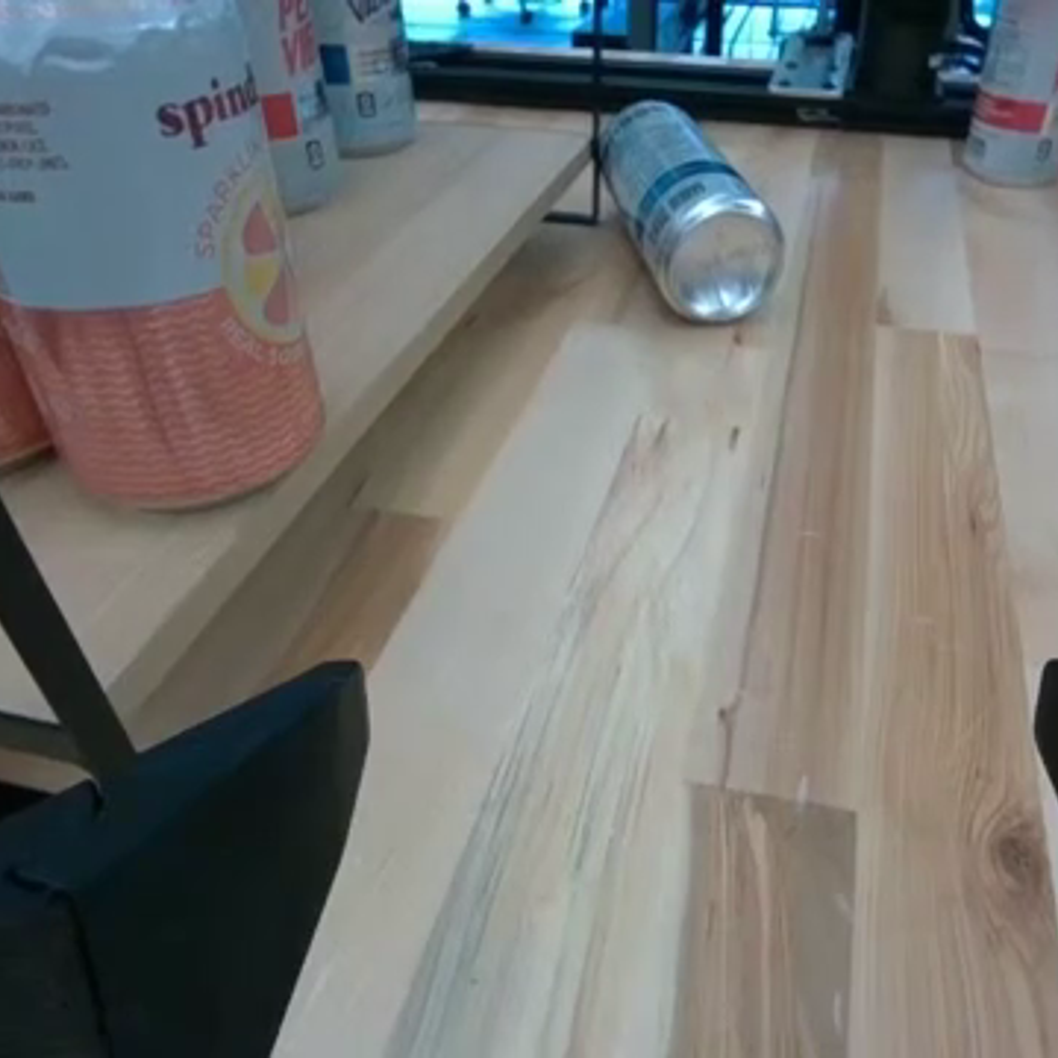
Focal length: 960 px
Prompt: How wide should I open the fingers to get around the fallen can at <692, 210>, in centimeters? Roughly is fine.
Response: Around 6 cm

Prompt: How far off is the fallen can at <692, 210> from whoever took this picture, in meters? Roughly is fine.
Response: Around 0.41 m

